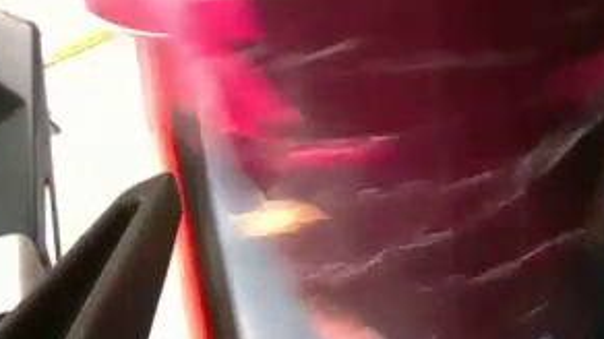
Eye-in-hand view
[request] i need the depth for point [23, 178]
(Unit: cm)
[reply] 44 centimetres
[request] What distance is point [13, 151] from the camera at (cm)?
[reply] 45 centimetres
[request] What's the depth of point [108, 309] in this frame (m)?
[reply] 0.09 metres
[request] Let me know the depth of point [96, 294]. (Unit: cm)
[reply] 9 centimetres
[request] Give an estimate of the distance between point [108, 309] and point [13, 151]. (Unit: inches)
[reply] 15 inches
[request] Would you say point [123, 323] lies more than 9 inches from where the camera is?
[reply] no
